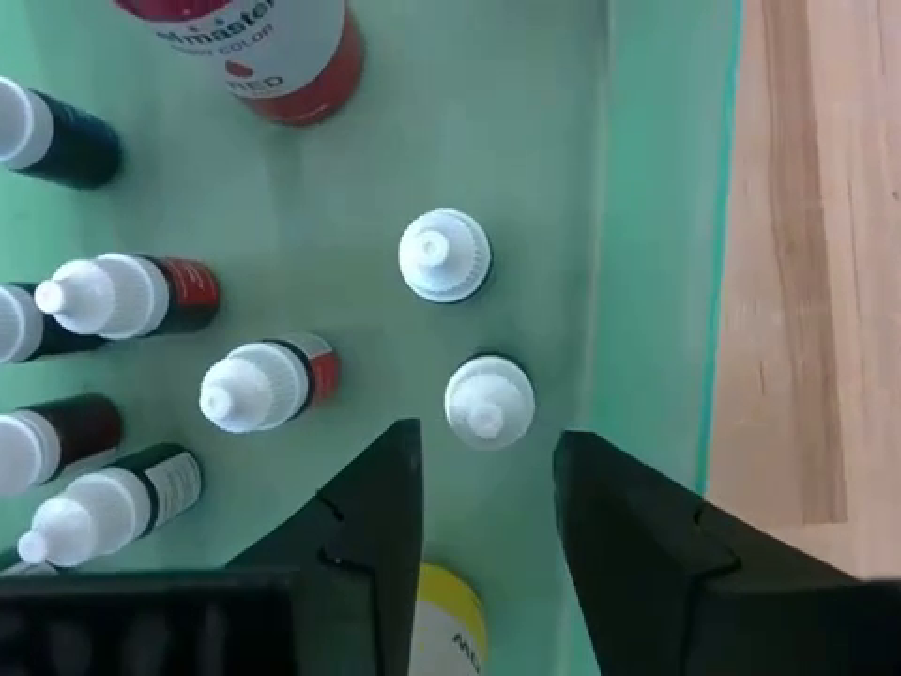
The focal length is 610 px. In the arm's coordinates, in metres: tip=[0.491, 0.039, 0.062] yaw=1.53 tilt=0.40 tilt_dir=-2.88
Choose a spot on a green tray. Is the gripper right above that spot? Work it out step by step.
Green tray: pixel (654, 224)
Going straight down, the gripper lands at: (496, 449)
Offset right in the image ~ 0.036 m
Offset up in the image ~ 0.049 m
Image right, in the arm's axes = (cos(yaw), sin(yaw)) = (cos(1.53), sin(1.53)) = (0.041, 0.999)
Image up, in the arm's axes = (-sin(yaw), cos(yaw)) = (-0.999, 0.041)
Move = offset right * image right + offset up * image up = 0.036 * (0.041, 0.999) + 0.049 * (-0.999, 0.041) = (-0.047, 0.038) m
Goal = tip + move = (0.491, 0.039) + (-0.047, 0.038) = (0.444, 0.077) m
Distance to move = sqrt((-0.047)**2 + 0.038**2) = 0.060 m
Lined up (within 0.02 m)? 0.060 >= 0.02, so no
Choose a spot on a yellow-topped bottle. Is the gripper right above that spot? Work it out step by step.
Yellow-topped bottle: pixel (445, 620)
Going straight down, the gripper lands at: (496, 449)
Offset right in the image ~ -0.012 m
Offset up in the image ~ -0.040 m
Image right, in the arm's axes = (cos(yaw), sin(yaw)) = (cos(1.53), sin(1.53)) = (0.041, 0.999)
Image up, in the arm's axes = (-sin(yaw), cos(yaw)) = (-0.999, 0.041)
Move = offset right * image right + offset up * image up = -0.012 * (0.041, 0.999) + (-0.040) * (-0.999, 0.041) = (0.039, -0.014) m
Goal = tip + move = (0.491, 0.039) + (0.039, -0.014) = (0.530, 0.025) m
Distance to move = sqrt(0.039**2 + (-0.014)**2) = 0.041 m
Lined up (within 0.02 m)? 0.041 >= 0.02, so no
